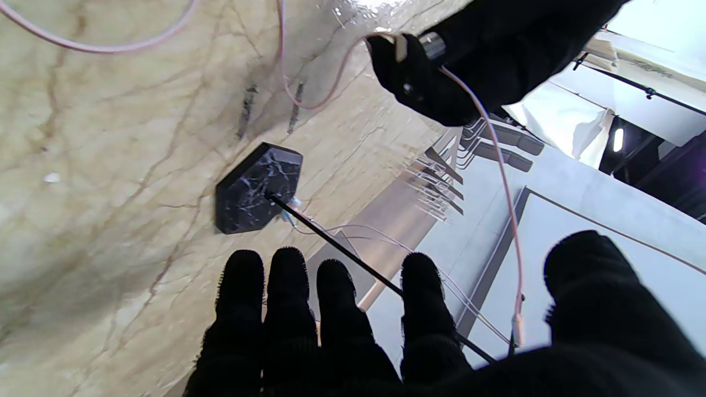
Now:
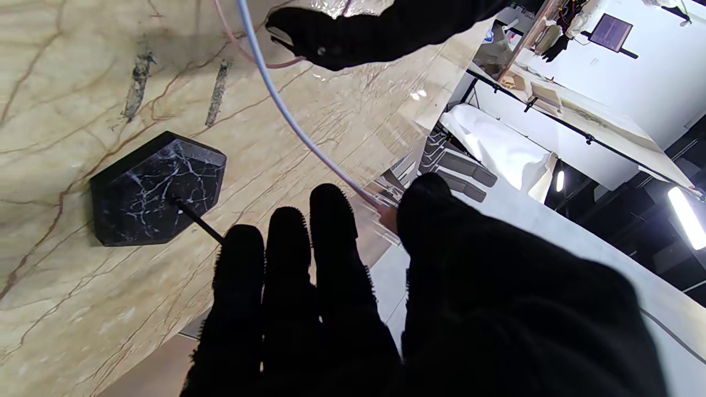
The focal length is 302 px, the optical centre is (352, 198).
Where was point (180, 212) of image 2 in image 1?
[272, 204]
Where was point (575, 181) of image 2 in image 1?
[635, 138]
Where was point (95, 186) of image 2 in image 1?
[220, 190]
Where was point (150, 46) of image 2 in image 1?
[254, 81]
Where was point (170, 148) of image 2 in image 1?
[267, 155]
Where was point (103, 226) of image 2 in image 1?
[225, 219]
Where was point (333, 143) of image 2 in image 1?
[382, 130]
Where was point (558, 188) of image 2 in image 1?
[616, 148]
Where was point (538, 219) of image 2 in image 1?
[590, 186]
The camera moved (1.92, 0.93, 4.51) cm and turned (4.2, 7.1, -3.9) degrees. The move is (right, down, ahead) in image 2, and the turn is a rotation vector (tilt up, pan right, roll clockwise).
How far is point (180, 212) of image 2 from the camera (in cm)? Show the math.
Same point in image 1: (272, 204)
Lens distortion: small
With the camera's turn undone = (272, 204) rotated by (-4.2, -7.1, 3.9) degrees = (229, 220)
Parallax in x = 229 - 180 = 49 px
Pixels from centre = 229 - 352 = -123 px
Depth = (focal length * move right - pixels from centre * move ahead) / parallax = (302 * 1.92 - (-123) * 4.51) / 49 = (579.84 - (-554.73)) / 49 = 1134.57 / 49 = 23.2 cm
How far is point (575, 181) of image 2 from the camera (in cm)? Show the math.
Same point in image 1: (635, 138)
Lens distortion: small
With the camera's turn undone = (635, 138) rotated by (-4.2, -7.1, 3.9) degrees = (572, 181)
Parallax in x = 572 - 575 = -3 px, too small to triangulate
Estimated depth ≈ 402.0 cm
